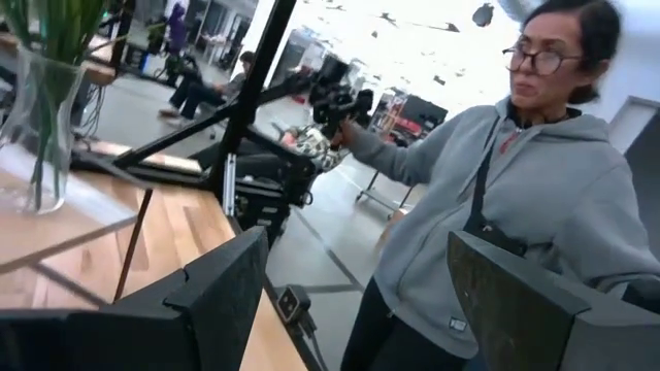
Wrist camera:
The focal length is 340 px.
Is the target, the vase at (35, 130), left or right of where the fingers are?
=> Left.
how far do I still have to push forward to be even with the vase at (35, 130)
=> About 0.204 metres.
